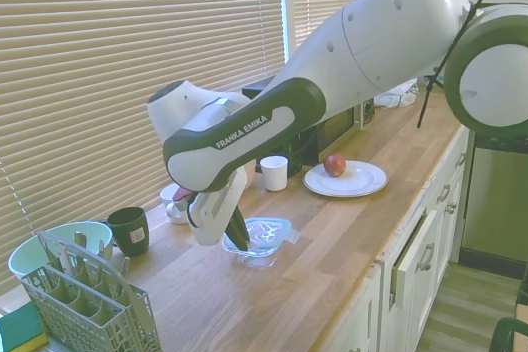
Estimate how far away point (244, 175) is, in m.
0.809
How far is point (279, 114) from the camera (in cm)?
46.1
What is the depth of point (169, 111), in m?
0.602
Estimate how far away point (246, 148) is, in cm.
49.7
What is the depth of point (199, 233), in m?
0.671
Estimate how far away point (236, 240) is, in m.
0.798
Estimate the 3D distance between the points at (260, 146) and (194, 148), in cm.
9.1
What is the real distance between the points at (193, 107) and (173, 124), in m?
0.042
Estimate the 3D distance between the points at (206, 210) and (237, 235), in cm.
13.8
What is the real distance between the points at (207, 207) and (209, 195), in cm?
2.4
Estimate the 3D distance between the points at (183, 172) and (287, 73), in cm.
19.5
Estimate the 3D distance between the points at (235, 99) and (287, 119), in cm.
16.9
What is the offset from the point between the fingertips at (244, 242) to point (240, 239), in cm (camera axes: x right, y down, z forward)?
-0.5, -0.9, -2.3
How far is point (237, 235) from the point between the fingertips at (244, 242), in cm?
3.8
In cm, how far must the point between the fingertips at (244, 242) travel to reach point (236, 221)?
6.6
